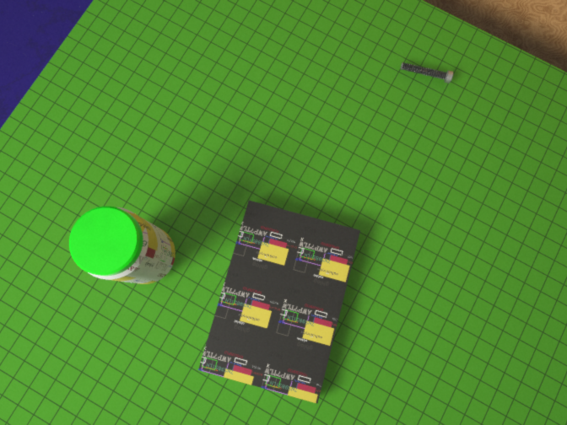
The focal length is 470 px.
In camera coordinates, the bolt seen at <429, 72> has a depth of 0.60 m.
Comparing the jar seen at <121, 246> with the book seen at <281, 302>, the object at greater depth is the book.
As the crow flies, pixel <176, 13> to the bolt seen at <429, 72> is 0.34 m.
Pixel <114, 262> lies at roughly 0.43 m from the camera.
